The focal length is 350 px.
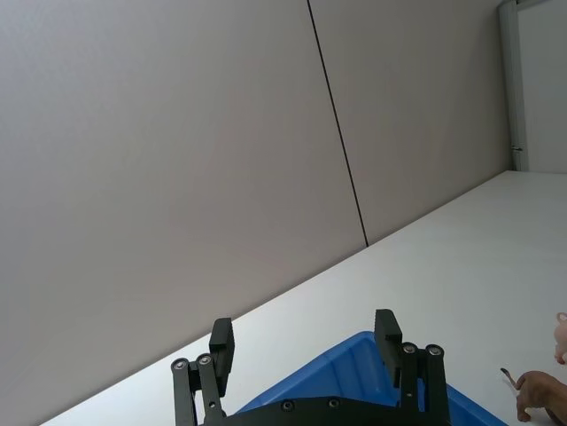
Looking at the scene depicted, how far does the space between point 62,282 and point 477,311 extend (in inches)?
20.44

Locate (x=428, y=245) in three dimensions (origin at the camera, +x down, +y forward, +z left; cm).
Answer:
(6.5, 59.7, -24.6)

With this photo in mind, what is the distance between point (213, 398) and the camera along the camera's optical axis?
140 millimetres

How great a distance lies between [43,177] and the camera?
0.424 m

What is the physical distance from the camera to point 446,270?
0.517m

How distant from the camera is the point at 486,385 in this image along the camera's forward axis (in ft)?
1.075

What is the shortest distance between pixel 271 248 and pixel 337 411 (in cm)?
45.8

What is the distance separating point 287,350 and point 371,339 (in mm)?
158

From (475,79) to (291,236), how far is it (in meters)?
0.512

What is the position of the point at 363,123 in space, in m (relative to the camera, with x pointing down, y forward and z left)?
(-0.148, 0.616, -0.139)

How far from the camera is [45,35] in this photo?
405 millimetres

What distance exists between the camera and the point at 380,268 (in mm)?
572

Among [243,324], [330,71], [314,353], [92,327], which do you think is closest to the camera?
[314,353]

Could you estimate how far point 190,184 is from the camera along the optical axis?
502 mm

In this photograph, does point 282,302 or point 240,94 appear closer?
point 240,94

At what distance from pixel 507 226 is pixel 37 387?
0.728 meters

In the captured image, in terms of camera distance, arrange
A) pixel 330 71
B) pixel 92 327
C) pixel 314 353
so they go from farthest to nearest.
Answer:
pixel 330 71 > pixel 92 327 > pixel 314 353

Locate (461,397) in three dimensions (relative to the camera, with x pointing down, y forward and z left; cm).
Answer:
(13.8, 25.3, -12.9)

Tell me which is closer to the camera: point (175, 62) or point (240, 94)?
point (175, 62)

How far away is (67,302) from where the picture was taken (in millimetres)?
445

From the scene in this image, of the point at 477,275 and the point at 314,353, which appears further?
the point at 477,275

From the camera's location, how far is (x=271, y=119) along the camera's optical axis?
0.541 m

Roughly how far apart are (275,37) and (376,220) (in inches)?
14.35
